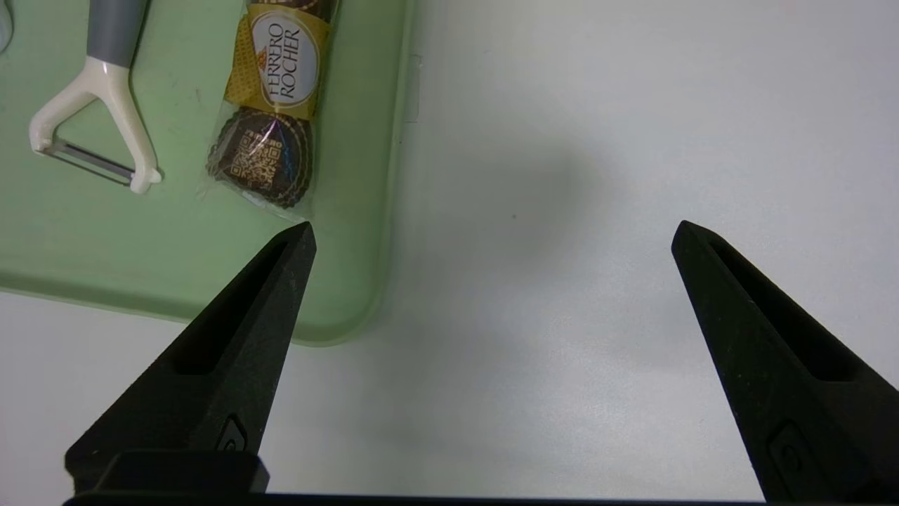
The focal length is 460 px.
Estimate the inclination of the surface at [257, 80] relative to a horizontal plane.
25°
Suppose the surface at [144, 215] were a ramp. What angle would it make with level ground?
0°
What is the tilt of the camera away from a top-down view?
10°
